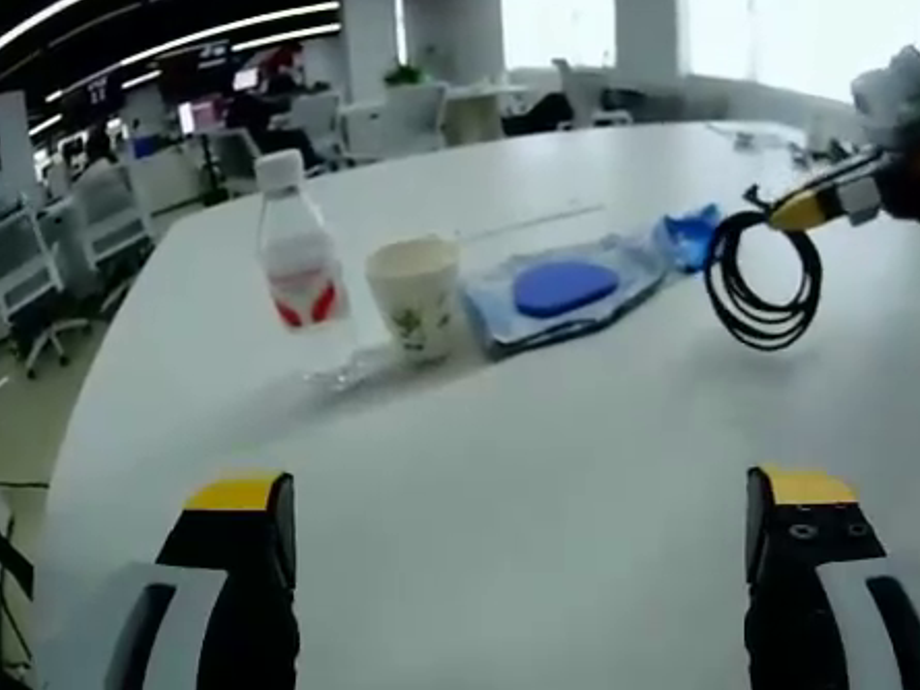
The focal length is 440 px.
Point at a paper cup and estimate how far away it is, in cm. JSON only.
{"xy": [416, 296], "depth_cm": 30.4}
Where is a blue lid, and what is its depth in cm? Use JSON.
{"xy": [561, 290], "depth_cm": 40.3}
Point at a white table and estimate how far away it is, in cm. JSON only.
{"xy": [505, 443], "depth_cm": 26.5}
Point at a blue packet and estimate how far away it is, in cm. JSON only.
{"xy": [693, 232], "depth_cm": 49.8}
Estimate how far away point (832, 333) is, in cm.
32.9
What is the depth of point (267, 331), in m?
0.388
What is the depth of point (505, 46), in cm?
408.6
